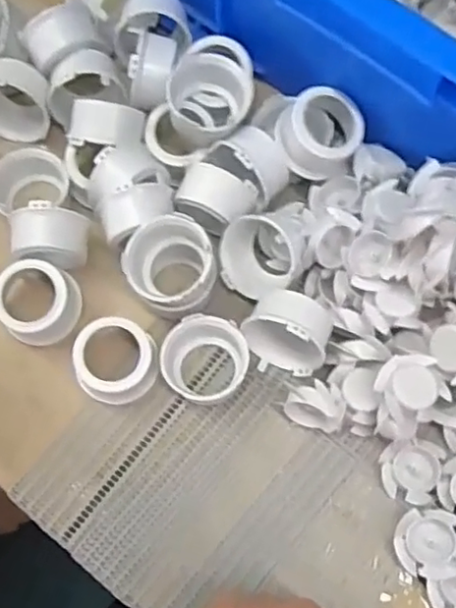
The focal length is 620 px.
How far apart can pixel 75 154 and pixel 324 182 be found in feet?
0.551

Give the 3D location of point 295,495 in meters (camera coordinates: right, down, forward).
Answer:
(0.041, 0.120, 0.371)

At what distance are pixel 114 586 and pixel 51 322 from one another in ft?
0.546

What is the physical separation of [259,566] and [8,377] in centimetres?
20.1

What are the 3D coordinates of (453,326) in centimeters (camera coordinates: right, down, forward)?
(12.5, 1.5, 35.2)

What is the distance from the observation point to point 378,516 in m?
0.369

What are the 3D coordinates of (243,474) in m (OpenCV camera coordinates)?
(0.009, 0.109, 0.375)

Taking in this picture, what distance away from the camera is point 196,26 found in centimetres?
48.1

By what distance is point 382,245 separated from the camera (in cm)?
39.0

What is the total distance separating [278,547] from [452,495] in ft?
0.356

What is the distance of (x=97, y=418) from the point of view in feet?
1.259

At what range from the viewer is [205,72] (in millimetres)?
426

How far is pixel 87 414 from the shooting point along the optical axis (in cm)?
38.5

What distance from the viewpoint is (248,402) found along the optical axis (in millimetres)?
389

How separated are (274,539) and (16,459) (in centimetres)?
16.8

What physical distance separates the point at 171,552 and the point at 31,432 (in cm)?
11.6

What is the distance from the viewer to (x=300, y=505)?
36.9 cm

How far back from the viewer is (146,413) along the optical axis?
388 mm
